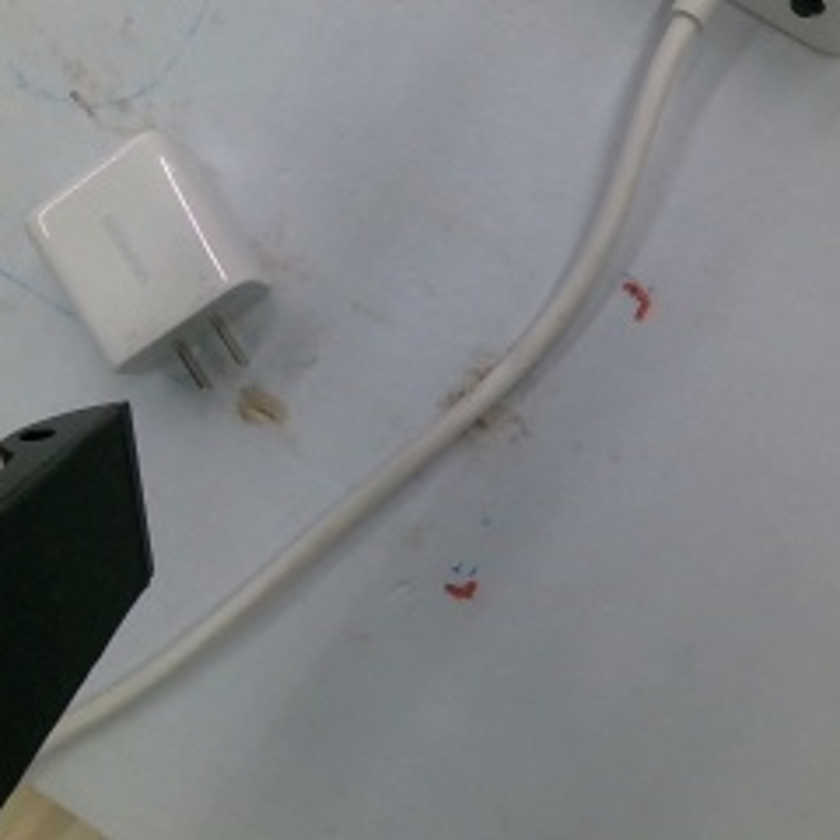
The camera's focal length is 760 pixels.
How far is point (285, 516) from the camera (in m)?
0.226
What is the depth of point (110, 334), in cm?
20.0
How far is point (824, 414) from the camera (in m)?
0.211
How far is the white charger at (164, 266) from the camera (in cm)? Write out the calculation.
Physical span ≈ 4.6 cm
Endpoints: (85, 317), (233, 223)
Span in pixels = √((233 − 85)² + (317 − 223)²) = 175 px
Distance = focal length × physical span / span in pixels = 760 × 4.6 / 175 = 20.0 cm
